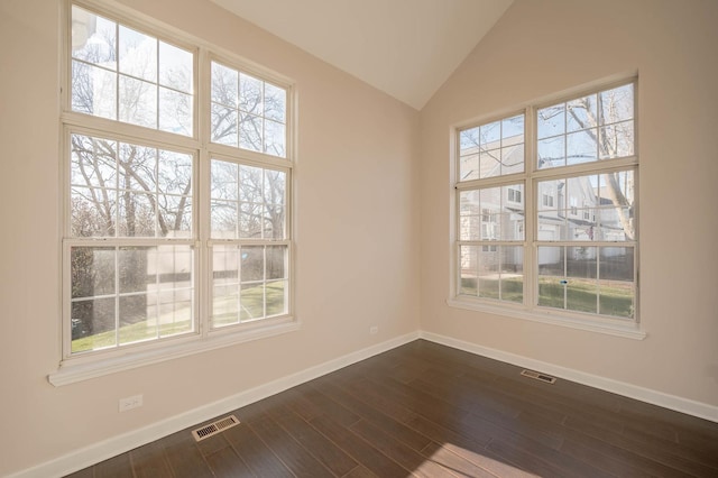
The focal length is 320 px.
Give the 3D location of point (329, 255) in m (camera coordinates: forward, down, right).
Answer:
(3.38, 0.17, -0.32)

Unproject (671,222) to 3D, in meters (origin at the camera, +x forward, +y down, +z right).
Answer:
(2.62, -0.14, 2.60)

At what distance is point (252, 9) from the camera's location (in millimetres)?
2678

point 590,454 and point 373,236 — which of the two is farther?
point 373,236

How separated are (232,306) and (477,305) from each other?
110 inches

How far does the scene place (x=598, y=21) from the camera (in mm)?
2949

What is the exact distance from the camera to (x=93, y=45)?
212 centimetres

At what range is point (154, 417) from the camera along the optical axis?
2.24 meters

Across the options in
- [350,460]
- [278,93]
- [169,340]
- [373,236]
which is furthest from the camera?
[373,236]

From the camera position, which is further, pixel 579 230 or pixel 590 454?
pixel 579 230

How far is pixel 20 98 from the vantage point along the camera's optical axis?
5.96 ft

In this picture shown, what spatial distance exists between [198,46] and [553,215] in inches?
147

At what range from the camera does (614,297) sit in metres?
3.00

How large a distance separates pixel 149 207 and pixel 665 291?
419cm

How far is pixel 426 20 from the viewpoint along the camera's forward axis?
11.1ft

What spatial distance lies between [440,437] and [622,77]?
350 cm

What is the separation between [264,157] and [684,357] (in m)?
3.93

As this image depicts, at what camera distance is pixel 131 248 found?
224 cm

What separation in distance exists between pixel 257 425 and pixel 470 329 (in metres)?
2.67

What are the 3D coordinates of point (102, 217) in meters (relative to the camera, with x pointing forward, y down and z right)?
(2.14, -0.15, -1.74)

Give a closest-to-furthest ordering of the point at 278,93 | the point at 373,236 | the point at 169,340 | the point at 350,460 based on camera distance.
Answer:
the point at 350,460
the point at 169,340
the point at 278,93
the point at 373,236

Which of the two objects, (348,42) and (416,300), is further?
(416,300)

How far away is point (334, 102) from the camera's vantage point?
3.44 meters
